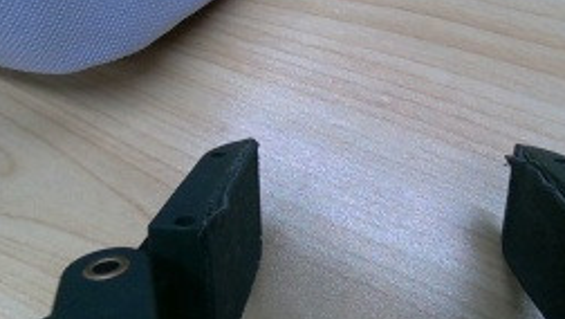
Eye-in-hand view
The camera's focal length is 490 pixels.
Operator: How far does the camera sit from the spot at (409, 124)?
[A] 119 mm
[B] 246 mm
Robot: [A] 119 mm
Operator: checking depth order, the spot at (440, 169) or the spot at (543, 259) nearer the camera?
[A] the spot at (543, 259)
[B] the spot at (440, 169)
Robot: [A] the spot at (543, 259)
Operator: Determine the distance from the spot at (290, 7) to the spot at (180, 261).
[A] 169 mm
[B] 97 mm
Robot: [B] 97 mm
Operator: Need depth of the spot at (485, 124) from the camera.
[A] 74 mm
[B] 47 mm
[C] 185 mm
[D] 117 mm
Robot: [D] 117 mm
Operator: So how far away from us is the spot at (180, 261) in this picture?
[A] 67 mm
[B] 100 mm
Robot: [A] 67 mm
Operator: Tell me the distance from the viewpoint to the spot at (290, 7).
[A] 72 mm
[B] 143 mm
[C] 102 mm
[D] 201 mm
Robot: [B] 143 mm
